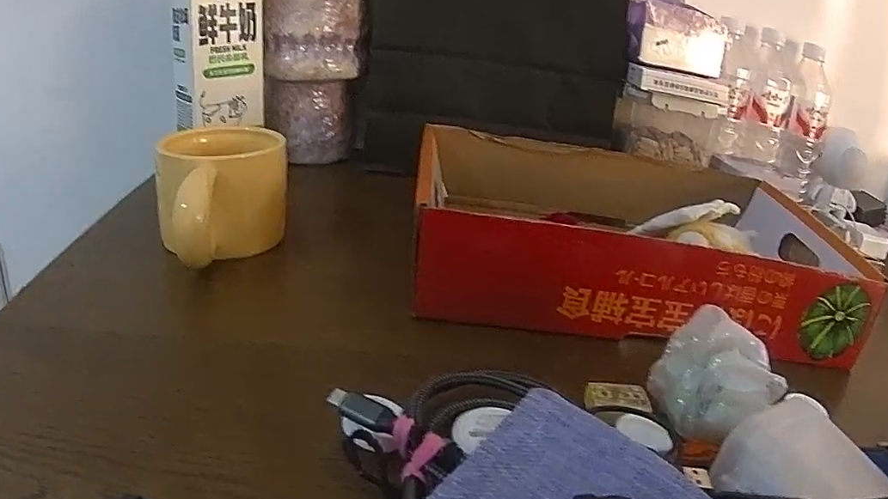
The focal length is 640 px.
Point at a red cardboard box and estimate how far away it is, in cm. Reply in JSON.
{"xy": [499, 264], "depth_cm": 35.6}
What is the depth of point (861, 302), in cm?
33.2
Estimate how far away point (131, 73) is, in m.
0.727
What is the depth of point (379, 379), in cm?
33.3
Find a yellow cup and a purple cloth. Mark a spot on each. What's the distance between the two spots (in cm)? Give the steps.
Yellow cup: at (223, 179), depth ≈ 41.3 cm
Purple cloth: at (552, 453), depth ≈ 24.2 cm
Gap across the image ≈ 22.6 cm
Depth gap = 41.3 - 24.2 = 17.1 cm
Total distance = sqrt(gap across the image^2 + depth gap^2) = sqrt(22.6^2 + 17.1^2) = 28.3 cm
